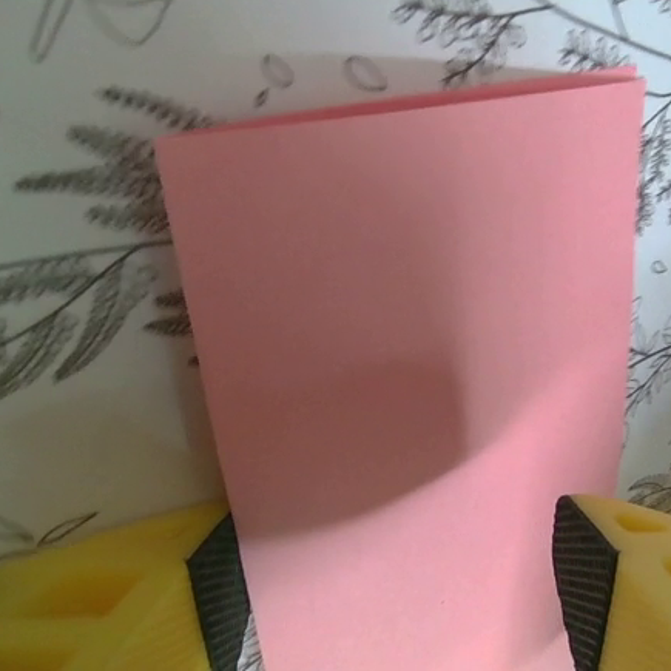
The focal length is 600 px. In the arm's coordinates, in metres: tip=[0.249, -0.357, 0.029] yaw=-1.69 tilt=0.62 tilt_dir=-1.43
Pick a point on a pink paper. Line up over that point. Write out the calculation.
Pink paper: pixel (407, 269)
Spot straight below the gripper: (378, 500)
Error right in the image: about 0.006 m
Error up in the image: about 0.038 m
Image right, in the arm's axes = (cos(yaw), sin(yaw)) = (cos(-1.69), sin(-1.69)) = (-0.119, -0.993)
Image up, in the arm's axes = (-sin(yaw), cos(yaw)) = (0.993, -0.119)
Move = error right * image right + error up * image up = 0.006 * (-0.119, -0.993) + 0.038 * (0.993, -0.119) = (0.037, -0.010) m
Target = tip + move = (0.249, -0.357) + (0.037, -0.010) = (0.286, -0.367) m
Distance to move = sqrt(0.037^2 + (-0.010)^2) = 0.038 m
Lined up before the move (within 0.02 m)? 0.038 >= 0.02, so no
